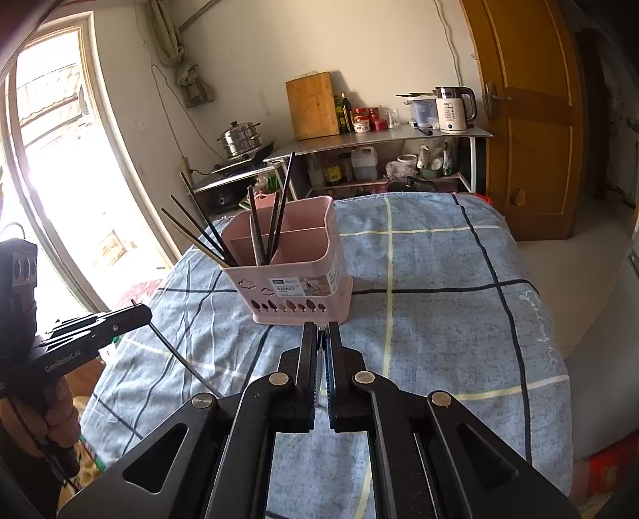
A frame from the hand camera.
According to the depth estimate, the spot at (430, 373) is 0.23 meters from the camera.
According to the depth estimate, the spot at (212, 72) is 1.26 meters from the camera.
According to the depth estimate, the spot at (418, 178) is 1.27 meters from the camera.
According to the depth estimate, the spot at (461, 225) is 0.41 meters from the camera.
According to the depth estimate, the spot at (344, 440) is 0.20 meters from the camera.
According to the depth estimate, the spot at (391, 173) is 1.40 meters from the camera.
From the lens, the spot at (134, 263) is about 2.67 meters away.
